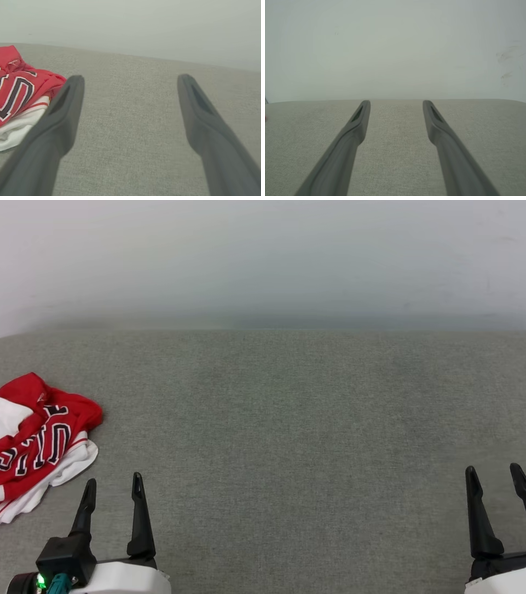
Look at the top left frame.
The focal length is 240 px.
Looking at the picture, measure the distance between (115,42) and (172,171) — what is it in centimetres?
49.9

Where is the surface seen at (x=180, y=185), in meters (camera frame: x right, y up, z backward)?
(0.049, -0.085, -0.243)

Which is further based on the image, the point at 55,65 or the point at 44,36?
the point at 44,36

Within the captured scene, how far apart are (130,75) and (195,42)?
1.066ft

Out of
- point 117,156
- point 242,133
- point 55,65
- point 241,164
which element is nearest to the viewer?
point 241,164

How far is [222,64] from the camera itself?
675 millimetres

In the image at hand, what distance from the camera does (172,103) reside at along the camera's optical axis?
0.346m

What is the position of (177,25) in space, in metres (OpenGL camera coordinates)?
(0.129, 0.200, -0.626)

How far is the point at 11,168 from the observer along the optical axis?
0.068 meters

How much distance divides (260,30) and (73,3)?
51.7cm

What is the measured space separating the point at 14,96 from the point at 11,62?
10.2 centimetres

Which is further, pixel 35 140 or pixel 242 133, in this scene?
pixel 242 133

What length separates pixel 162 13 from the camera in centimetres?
61.4

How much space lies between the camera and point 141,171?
0.829ft

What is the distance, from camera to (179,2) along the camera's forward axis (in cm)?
59.0

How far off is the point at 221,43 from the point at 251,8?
119 mm

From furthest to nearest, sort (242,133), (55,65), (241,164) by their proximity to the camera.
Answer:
(55,65) > (242,133) > (241,164)

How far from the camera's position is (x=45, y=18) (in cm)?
67.3

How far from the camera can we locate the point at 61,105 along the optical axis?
9.0cm

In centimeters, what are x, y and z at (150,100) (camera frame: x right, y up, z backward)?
(2.9, -0.2, -34.8)

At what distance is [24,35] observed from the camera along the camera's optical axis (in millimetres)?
715

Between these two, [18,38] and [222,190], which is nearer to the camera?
[222,190]

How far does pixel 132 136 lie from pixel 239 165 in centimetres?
22.7
